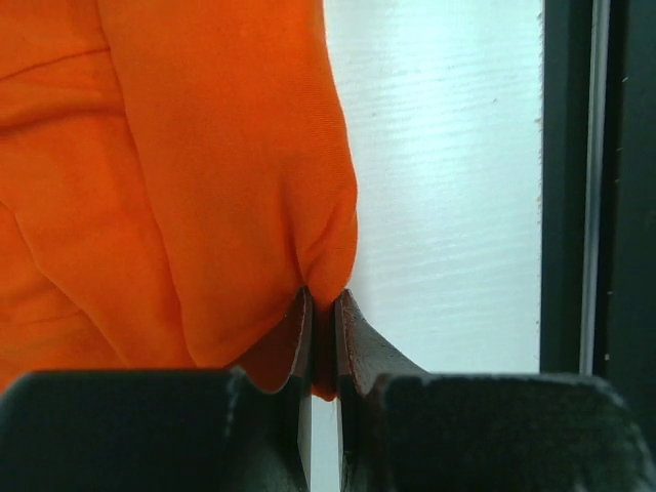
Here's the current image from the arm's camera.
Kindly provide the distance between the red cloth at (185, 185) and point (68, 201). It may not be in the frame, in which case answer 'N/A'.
It comes to 4.9 cm.
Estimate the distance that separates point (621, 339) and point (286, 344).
Estimated: 20.7 cm.
